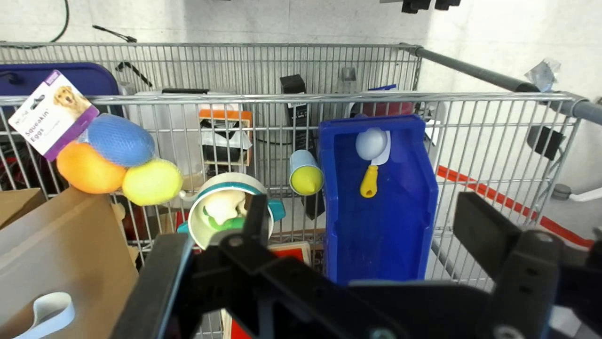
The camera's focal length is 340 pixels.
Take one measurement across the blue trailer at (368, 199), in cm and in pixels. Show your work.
Actual span: about 14.9 cm
Opposite edges: (326, 202), (437, 196)
Span in the image = sqrt((437 - 326)^2 + (202 - 196)^2) = 111 px
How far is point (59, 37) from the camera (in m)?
1.045
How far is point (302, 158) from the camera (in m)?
0.506
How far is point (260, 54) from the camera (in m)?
1.085
